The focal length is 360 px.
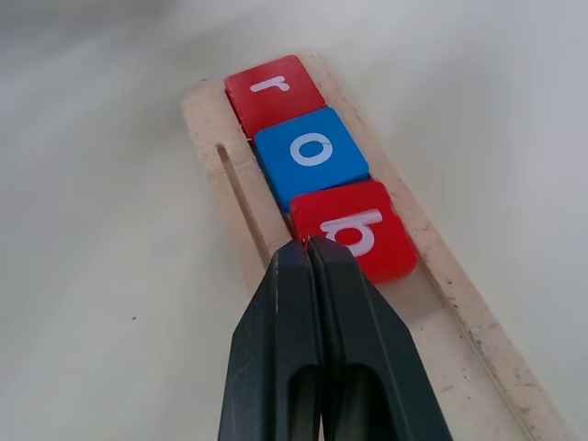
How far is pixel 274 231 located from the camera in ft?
0.38

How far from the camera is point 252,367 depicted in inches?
2.30

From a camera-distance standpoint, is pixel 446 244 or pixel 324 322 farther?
pixel 446 244

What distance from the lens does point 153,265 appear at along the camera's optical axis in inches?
4.90

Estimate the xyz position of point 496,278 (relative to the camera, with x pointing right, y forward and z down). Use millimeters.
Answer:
(62, 107, 18)

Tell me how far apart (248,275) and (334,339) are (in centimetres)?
5.7

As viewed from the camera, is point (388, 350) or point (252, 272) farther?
point (252, 272)

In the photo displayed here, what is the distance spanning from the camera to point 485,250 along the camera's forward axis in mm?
112

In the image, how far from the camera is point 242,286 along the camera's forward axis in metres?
0.12

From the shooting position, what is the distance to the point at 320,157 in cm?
11.9

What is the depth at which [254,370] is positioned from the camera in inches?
2.26

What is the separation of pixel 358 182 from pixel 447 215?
0.107 feet

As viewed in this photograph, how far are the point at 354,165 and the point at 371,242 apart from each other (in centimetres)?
2.6

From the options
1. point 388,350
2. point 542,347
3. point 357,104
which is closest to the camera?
point 388,350

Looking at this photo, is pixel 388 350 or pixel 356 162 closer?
pixel 388 350

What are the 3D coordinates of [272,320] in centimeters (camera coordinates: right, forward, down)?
(-0.3, 6.3, 1.7)

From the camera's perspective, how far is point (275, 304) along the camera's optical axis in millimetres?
65

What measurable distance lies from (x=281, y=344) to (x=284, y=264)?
0.02 m

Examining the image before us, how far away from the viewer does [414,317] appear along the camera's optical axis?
104 mm

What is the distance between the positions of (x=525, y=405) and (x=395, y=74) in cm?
12.5

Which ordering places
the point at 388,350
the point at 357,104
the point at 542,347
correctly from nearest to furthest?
the point at 388,350 → the point at 542,347 → the point at 357,104

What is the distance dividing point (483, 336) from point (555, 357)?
18mm

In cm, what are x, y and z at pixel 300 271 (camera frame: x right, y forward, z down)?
(0.2, 7.4, 1.0)
